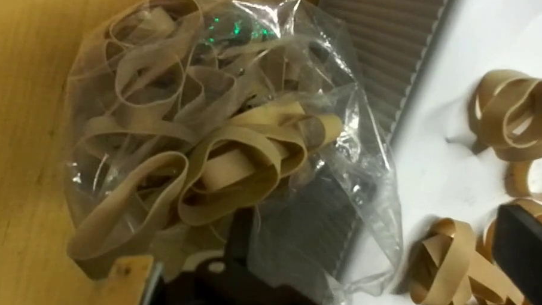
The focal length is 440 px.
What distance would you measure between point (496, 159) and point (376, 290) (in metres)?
0.096

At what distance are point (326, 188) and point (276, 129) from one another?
65mm

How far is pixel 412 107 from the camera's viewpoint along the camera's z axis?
0.677 feet

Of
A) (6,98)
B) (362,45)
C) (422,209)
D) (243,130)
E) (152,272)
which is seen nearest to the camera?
(152,272)

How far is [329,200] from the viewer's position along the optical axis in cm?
23.2

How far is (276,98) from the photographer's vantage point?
0.620ft

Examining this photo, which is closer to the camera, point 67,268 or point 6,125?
point 6,125

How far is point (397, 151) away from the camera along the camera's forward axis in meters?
0.212

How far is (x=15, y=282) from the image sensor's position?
36.5 centimetres

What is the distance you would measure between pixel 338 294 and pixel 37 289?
27.0 centimetres

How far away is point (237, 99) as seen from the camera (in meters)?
0.182

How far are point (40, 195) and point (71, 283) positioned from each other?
3.22 inches

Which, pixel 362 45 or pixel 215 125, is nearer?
pixel 215 125

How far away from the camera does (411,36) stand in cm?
21.7

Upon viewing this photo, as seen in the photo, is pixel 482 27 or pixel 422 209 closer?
pixel 482 27

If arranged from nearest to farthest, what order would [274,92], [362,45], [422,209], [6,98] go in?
1. [274,92]
2. [422,209]
3. [362,45]
4. [6,98]

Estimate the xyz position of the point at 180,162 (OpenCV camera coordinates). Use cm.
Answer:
(-3.4, 0.4, 16.7)

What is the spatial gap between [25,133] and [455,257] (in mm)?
302

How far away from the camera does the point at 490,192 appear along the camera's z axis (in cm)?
23.4

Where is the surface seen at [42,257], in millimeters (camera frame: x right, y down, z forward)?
(-184, 85, 363)

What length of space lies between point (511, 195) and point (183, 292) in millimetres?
203

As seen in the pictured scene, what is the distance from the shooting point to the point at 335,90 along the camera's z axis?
0.203m

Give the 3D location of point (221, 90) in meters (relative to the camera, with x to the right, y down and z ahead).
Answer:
(-0.020, -0.026, 0.185)
